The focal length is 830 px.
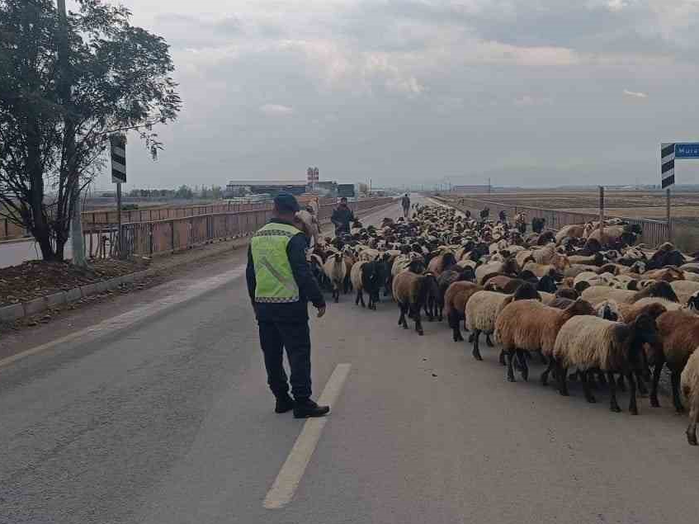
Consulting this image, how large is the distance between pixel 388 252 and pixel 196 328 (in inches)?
237

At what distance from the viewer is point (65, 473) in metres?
6.05

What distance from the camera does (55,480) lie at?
5896 mm

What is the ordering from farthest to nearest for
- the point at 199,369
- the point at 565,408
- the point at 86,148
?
the point at 86,148, the point at 199,369, the point at 565,408

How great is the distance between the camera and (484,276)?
12242 millimetres

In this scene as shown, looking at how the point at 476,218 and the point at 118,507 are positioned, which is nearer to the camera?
the point at 118,507

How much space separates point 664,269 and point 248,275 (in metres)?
7.10

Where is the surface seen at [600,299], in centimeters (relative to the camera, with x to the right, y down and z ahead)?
(320, 49, 1021)

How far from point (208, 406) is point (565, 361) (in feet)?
11.2

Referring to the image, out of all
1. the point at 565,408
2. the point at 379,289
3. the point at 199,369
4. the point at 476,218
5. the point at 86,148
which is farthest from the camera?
the point at 476,218

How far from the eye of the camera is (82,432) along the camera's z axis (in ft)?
23.3

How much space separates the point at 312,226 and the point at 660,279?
29.1 feet

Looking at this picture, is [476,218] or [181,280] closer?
[181,280]

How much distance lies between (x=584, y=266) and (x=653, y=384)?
263 inches

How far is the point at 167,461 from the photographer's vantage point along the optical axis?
243 inches

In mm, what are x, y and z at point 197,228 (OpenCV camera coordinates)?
(-5354, -1197, 30777)

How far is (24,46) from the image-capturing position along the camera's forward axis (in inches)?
696

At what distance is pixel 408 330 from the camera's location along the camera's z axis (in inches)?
488

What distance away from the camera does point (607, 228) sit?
21734mm

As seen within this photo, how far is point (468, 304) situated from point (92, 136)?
12.3 metres

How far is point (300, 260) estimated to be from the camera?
24.5 ft

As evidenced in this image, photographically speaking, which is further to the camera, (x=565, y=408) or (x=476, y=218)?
(x=476, y=218)

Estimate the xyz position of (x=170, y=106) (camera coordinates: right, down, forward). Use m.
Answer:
(-4.14, -3.68, 20.17)
